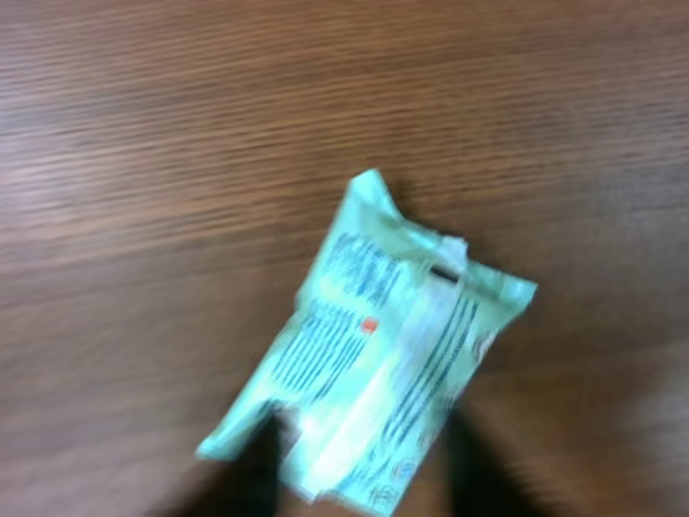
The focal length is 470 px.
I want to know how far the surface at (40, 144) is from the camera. The scene depth at the surface at (40, 144) is 7.0 inches.
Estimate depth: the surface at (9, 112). Along the camera's viewing axis, the surface at (9, 112) is 6.9 inches out.
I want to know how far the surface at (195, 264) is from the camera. From the viewpoint of this photo, the surface at (195, 264) is 7.4 inches away.
